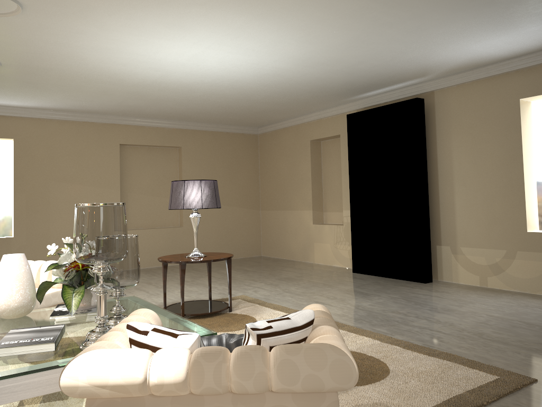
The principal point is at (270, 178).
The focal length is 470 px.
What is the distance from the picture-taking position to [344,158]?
683 centimetres

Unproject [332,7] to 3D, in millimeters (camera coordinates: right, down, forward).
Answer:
(441, -1234, 3384)

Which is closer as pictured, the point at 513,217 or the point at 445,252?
the point at 513,217

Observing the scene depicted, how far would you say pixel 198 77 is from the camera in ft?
16.9

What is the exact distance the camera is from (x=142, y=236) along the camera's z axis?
7359mm

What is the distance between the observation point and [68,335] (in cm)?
533

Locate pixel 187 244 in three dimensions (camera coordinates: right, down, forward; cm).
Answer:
(-139, 109, 778)

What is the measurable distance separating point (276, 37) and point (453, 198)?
2.85m

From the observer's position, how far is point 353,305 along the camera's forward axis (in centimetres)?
434

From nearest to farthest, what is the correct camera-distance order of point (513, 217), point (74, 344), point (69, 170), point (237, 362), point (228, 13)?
point (237, 362) < point (228, 13) < point (513, 217) < point (74, 344) < point (69, 170)

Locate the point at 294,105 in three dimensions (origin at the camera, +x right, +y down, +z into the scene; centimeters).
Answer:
(33, -105, 676)

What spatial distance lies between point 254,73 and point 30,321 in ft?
12.5

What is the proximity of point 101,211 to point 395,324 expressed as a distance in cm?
248

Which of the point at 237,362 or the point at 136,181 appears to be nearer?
the point at 237,362

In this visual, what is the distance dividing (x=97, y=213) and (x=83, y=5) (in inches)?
70.6

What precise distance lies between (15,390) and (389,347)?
214 centimetres

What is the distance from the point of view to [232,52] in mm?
4328

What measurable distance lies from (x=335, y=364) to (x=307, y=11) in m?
2.76

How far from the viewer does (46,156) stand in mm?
6644

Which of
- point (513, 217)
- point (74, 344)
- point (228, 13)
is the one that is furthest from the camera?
point (74, 344)

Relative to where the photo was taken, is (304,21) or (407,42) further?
(407,42)

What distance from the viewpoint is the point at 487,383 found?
241 centimetres

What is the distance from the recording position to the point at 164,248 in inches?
297
